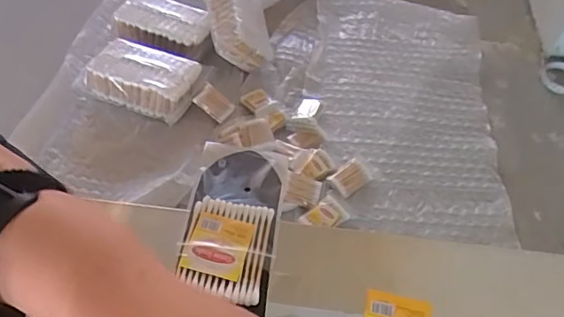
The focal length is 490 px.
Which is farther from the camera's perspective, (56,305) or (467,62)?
(467,62)

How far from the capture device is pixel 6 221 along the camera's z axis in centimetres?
23.1

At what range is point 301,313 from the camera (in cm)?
30.8

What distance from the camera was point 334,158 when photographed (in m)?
0.934

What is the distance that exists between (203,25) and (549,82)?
767mm

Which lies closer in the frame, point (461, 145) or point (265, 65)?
point (461, 145)

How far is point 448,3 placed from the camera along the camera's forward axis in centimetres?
125.4

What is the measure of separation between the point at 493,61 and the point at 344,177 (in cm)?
49.6

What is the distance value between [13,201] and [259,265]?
5.97 inches

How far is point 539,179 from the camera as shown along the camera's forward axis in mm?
981

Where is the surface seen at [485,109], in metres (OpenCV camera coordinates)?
(0.424, -0.103, 1.027)

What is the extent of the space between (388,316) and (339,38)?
917 millimetres

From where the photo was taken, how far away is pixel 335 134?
986mm

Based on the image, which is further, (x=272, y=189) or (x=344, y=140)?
(x=344, y=140)

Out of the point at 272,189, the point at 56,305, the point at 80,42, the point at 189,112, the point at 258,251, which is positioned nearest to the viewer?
the point at 56,305

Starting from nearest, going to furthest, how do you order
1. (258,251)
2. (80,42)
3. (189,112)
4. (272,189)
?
(258,251) < (272,189) < (189,112) < (80,42)

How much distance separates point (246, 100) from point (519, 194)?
585mm

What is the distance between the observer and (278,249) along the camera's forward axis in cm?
33.4

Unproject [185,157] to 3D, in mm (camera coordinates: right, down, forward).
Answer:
(-182, -3, 933)

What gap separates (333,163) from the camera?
3.015ft

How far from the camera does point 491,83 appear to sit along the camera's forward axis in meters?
1.081

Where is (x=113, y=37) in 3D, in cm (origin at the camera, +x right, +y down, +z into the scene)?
(-36.1, -25.9, 105.4)

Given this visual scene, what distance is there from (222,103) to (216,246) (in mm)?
680
